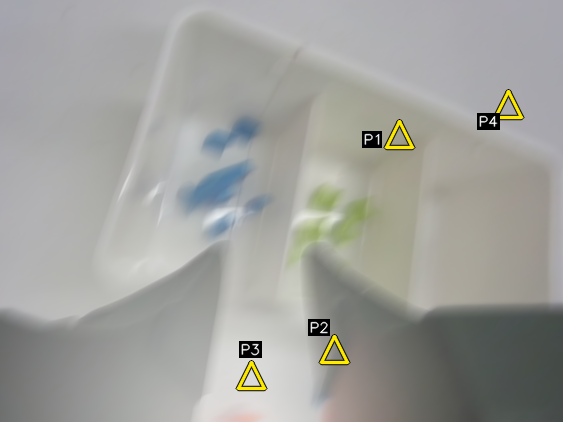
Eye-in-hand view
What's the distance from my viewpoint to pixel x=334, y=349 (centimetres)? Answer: 8 centimeters.
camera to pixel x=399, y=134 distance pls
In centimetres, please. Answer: 24 centimeters.
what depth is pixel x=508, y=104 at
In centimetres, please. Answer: 37 centimeters.
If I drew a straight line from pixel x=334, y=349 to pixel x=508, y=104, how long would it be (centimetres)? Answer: 41 centimeters.
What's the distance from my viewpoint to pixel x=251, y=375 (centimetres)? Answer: 24 centimeters.
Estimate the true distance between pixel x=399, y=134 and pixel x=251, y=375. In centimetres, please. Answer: 20 centimeters.
